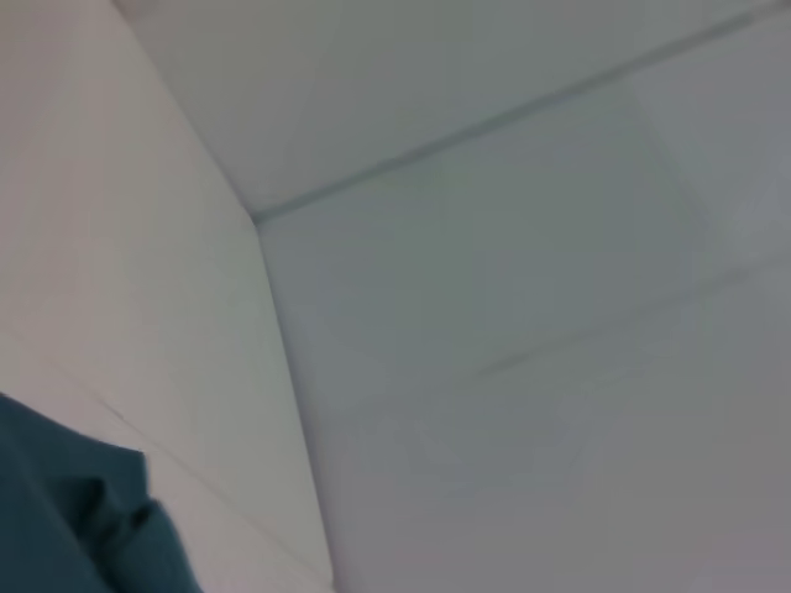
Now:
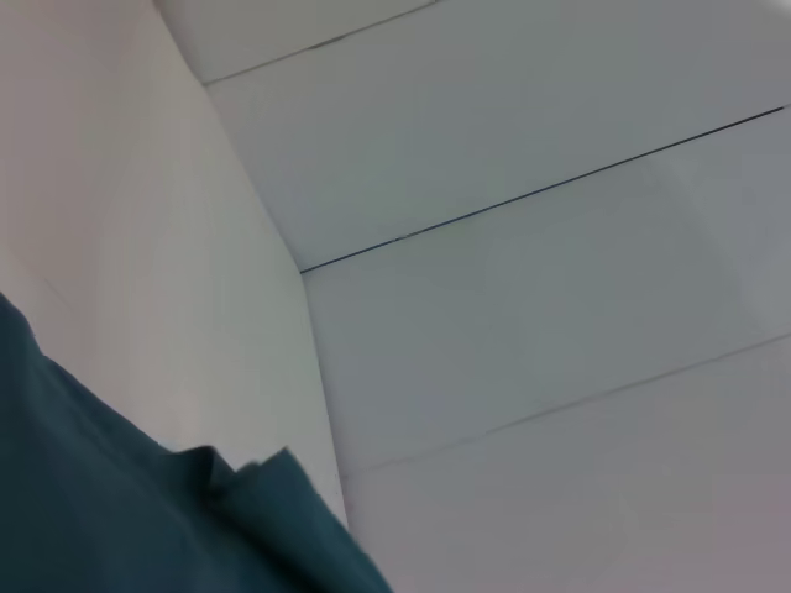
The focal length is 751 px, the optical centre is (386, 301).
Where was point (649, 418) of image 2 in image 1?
[622, 354]
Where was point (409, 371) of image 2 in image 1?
[373, 317]
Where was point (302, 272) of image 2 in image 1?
[254, 220]
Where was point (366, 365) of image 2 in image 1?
[327, 313]
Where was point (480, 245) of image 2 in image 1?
[442, 180]
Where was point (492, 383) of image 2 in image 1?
[459, 326]
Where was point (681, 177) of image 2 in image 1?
[652, 97]
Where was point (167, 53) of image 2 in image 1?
out of view
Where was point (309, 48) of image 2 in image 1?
out of view
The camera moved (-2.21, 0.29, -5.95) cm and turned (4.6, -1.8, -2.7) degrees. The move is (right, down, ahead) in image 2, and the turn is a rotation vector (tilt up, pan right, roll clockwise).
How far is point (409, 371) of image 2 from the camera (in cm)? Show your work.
Match in image 1: (373, 317)
Lens distortion: small
With the camera's turn undone = (373, 317) rotated by (-4.6, 1.8, 2.7) degrees = (394, 377)
Parallax in x = 394 − 409 = -15 px
Pixels from centre = 394 − 386 = 8 px
Depth = (focal length × move right − pixels from centre × move ahead) ÷ parallax = (751 × (-2.21) − 8 × (-5.95)) ÷ (-15) = (-1659.71 − (-47.6)) ÷ (-15) = -1612.11 ÷ (-15) = 107.5 cm
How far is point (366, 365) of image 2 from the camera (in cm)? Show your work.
Match in image 1: (327, 313)
Lens distortion: small
With the camera's turn undone = (327, 313) rotated by (-4.6, 1.8, 2.7) degrees = (349, 371)
Parallax in x = 349 − 366 = -17 px
Pixels from centre = 349 − 386 = -37 px
Depth = (focal length × move right − pixels from centre × move ahead) ÷ parallax = (751 × (-2.21) − (-37) × (-5.95)) ÷ (-17) = (-1659.71 − 220.15) ÷ (-17) = -1879.86 ÷ (-17) = 110.6 cm
